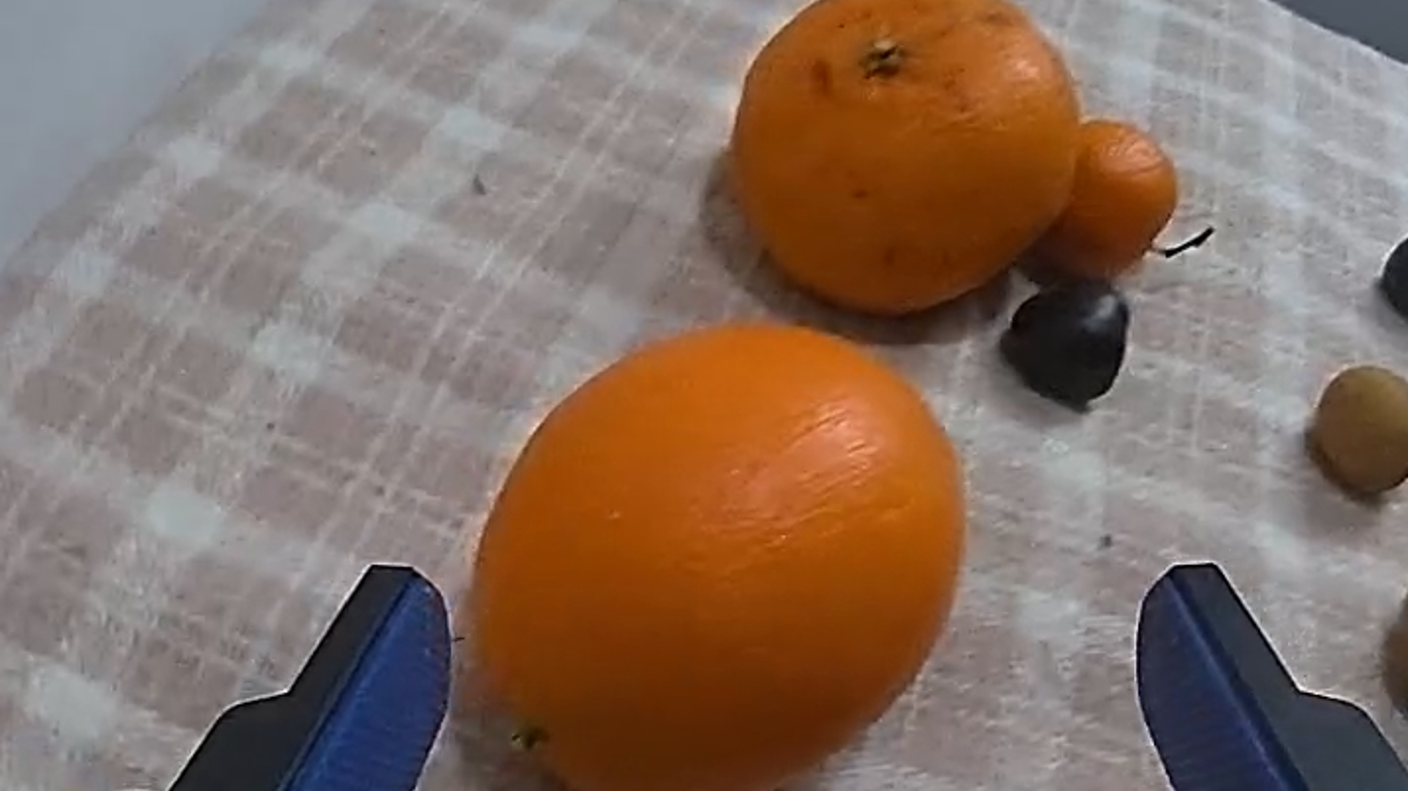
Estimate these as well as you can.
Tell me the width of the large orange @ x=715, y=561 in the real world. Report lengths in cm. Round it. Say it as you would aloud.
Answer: Seven centimetres.
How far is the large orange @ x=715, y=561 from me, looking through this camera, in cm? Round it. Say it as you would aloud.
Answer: Fourteen centimetres.
